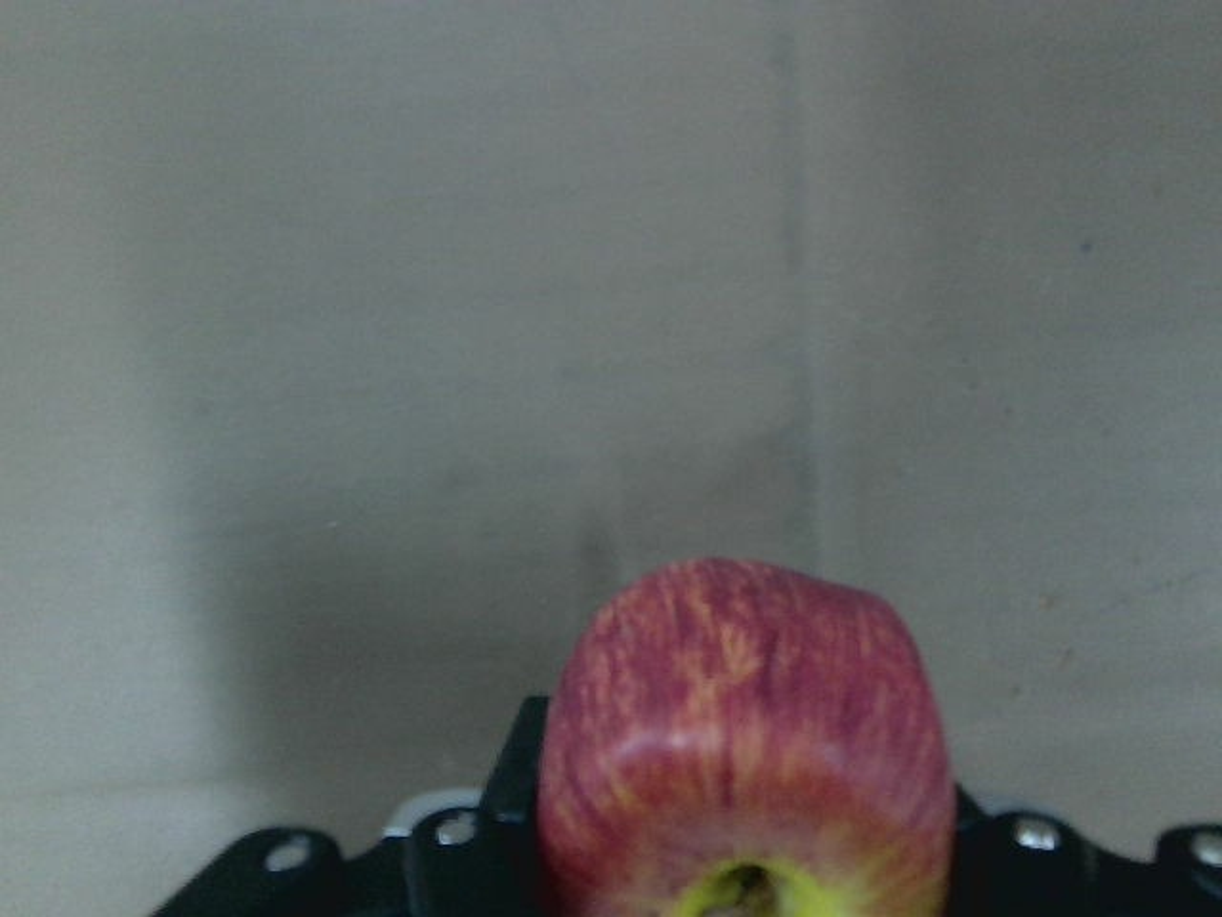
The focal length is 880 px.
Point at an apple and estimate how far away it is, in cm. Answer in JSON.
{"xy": [745, 763], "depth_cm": 11.4}
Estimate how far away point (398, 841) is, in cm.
11.7
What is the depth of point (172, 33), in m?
0.165
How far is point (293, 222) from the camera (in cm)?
16.9
